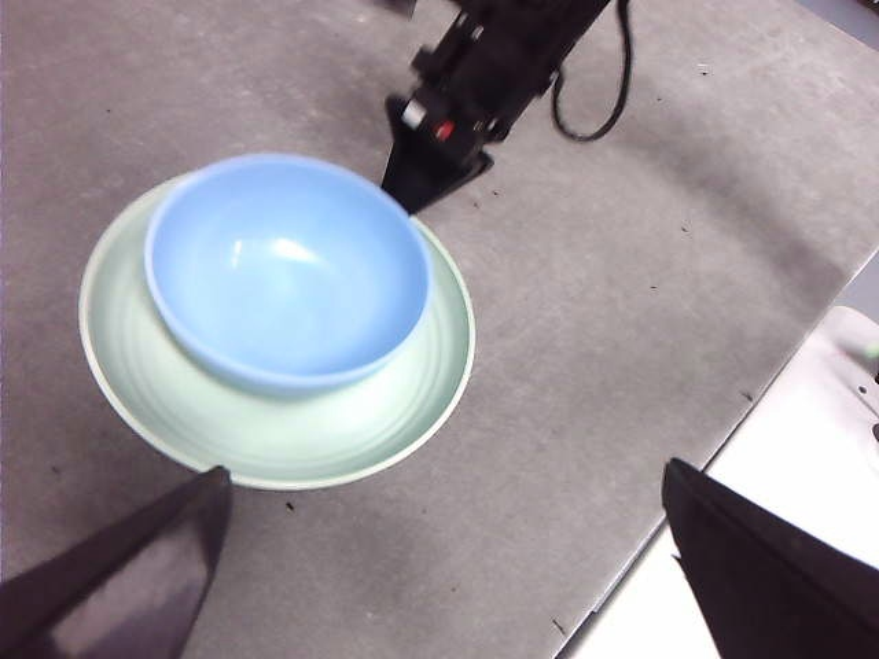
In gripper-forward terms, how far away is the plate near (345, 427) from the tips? 6.3 inches
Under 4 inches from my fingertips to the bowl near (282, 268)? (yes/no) no
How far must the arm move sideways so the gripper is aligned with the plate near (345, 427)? left by 2.0 inches
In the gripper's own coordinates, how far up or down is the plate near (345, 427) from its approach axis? down by 3.1 inches
